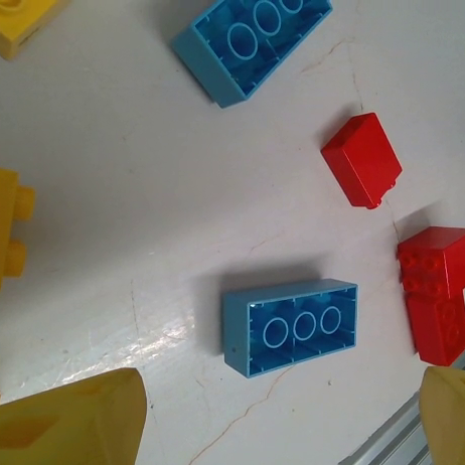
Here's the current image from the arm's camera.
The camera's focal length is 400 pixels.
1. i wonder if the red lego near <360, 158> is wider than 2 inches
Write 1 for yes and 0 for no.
0
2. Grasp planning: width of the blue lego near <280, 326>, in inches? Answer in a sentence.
For the blue lego near <280, 326>, the width is 1.4 inches.
